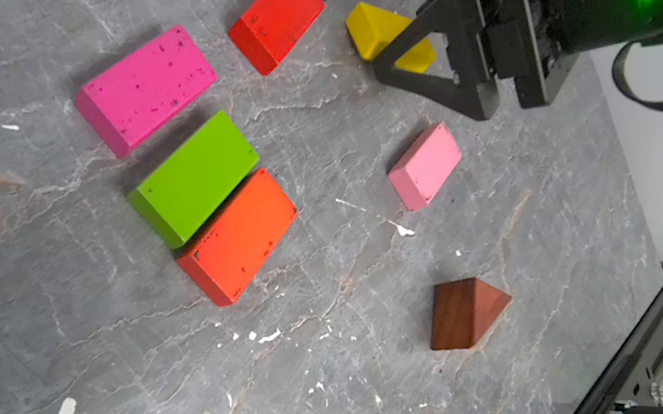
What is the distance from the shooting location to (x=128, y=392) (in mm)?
175

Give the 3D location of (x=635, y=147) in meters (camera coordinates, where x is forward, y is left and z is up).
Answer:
(0.636, -0.354, 0.061)

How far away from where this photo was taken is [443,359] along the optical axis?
1.016 ft

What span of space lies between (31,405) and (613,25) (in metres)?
0.290

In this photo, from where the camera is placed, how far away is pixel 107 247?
0.185 metres

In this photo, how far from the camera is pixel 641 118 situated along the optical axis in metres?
0.628

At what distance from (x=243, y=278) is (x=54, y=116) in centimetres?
10.1

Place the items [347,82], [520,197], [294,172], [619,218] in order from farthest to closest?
1. [619,218]
2. [520,197]
3. [347,82]
4. [294,172]

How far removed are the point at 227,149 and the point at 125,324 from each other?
0.286 ft

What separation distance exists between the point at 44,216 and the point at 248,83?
0.125m

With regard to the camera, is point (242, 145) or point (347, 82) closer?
point (242, 145)

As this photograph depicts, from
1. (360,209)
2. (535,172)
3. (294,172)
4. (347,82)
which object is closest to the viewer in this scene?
(294,172)

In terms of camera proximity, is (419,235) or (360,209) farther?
(419,235)

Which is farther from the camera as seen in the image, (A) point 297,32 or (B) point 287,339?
(A) point 297,32

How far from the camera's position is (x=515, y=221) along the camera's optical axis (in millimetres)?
411

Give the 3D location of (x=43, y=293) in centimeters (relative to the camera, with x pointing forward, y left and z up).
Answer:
(16.4, 11.0, -3.1)

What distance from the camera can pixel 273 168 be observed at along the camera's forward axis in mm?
254

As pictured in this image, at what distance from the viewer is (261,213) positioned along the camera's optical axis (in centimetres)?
22.4

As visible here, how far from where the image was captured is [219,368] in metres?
0.204

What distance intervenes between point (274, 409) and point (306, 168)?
12.3 cm

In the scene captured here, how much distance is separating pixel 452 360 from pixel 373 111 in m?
0.160

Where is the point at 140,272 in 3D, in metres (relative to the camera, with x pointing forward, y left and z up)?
(0.191, 0.082, -0.026)

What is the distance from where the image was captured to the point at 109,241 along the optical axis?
0.186m
